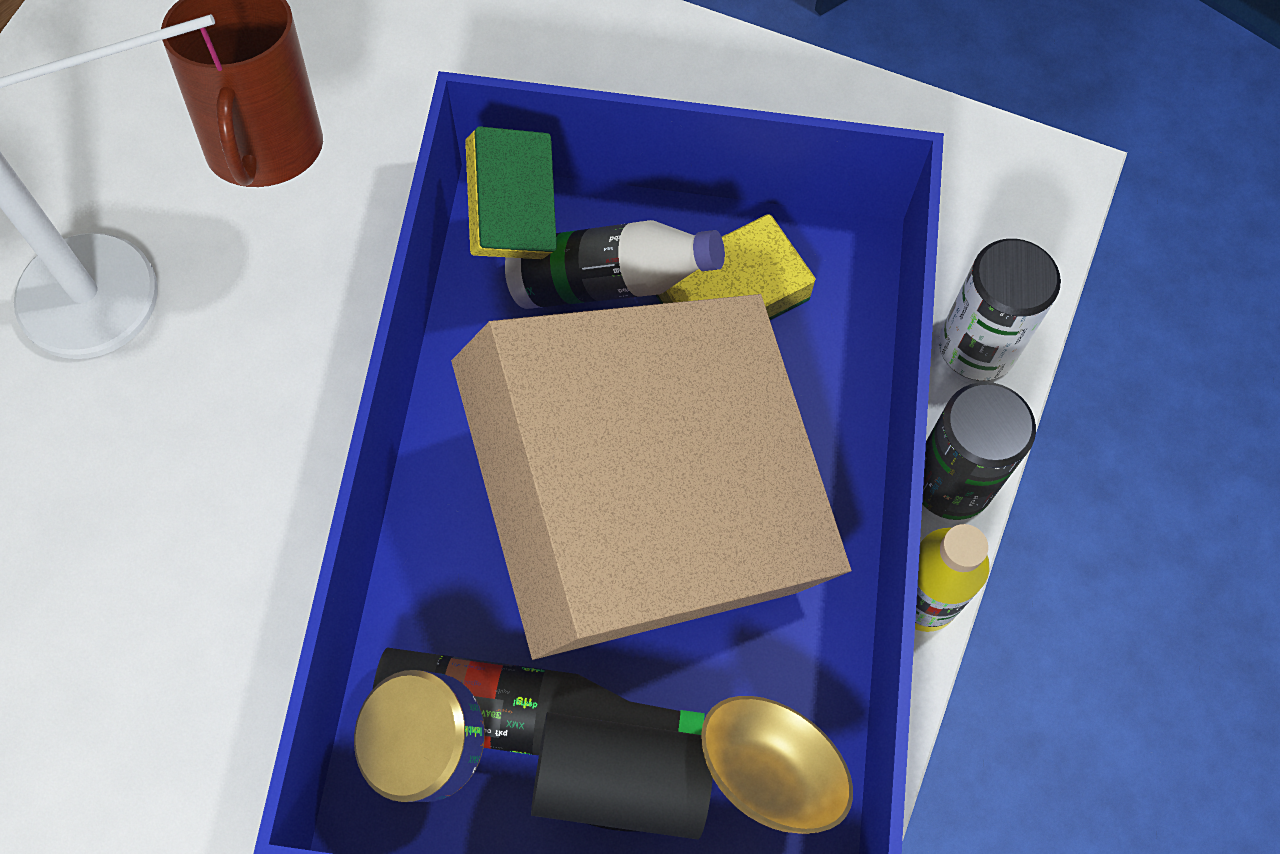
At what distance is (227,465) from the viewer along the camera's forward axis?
1.072 m

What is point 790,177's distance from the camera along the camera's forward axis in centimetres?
113.0

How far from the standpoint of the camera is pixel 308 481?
1.068 m

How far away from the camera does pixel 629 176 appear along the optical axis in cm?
116.2

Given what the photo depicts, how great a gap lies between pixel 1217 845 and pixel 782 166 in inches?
39.28

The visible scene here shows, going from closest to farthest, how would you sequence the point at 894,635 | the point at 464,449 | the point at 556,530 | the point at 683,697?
the point at 556,530, the point at 894,635, the point at 683,697, the point at 464,449

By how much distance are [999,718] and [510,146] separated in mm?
968

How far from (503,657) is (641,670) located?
10.3 cm

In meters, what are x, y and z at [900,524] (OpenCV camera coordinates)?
(0.186, 0.070, 0.972)

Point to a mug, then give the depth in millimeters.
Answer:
[247,92], 917 millimeters

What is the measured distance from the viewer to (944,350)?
1107 mm

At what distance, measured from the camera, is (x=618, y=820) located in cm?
88.5

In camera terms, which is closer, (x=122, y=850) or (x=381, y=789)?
(x=381, y=789)

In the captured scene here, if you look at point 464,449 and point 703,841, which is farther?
point 464,449

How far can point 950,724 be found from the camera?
1620mm

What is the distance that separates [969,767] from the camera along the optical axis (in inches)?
63.04

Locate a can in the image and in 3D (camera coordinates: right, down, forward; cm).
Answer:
(419, 736), at (-14.4, 20.2, 88.8)

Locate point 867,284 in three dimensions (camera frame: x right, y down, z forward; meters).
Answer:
(0.191, -0.119, 1.141)

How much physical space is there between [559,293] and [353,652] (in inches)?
12.49
